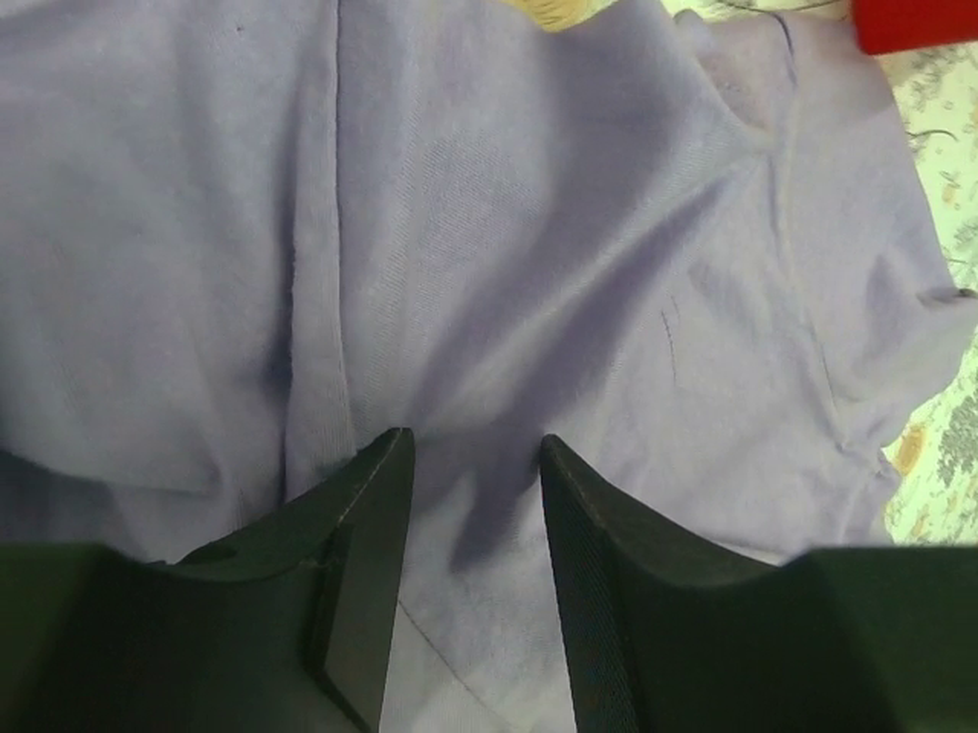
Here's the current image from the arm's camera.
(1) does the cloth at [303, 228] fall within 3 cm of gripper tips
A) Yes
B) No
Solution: B
